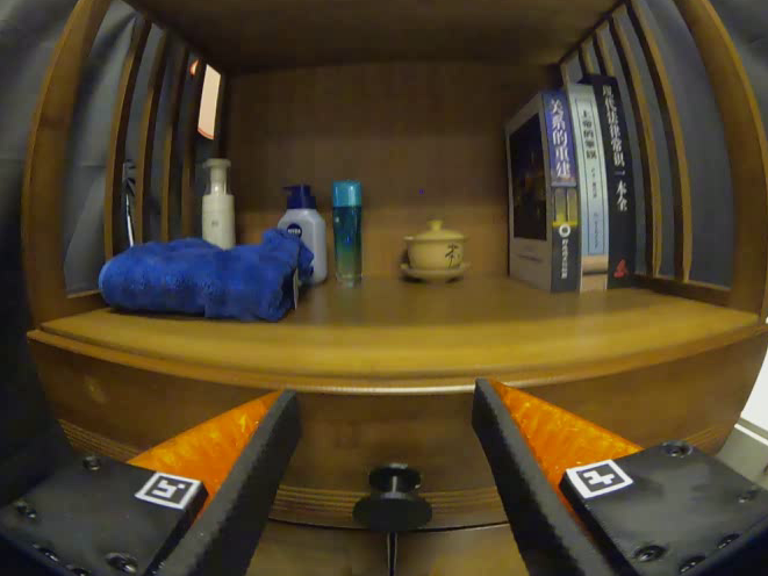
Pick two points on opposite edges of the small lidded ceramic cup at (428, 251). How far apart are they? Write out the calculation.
Actual span ≈ 7.8 cm
Opposite edges: (402, 251), (464, 251)
Span in the image = 464 - 402 = 62 px
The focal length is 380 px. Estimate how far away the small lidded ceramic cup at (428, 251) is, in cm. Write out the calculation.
Distance = focal length * actual span / span in the image = 380 * 7.8 / 62 = 47.8 cm
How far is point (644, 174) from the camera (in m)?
0.330
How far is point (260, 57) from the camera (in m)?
0.491
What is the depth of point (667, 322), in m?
0.211
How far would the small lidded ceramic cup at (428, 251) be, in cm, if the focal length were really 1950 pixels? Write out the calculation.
Distance = focal length * actual span / span in the image = 1950 * 7.8 / 62 = 245.3 cm
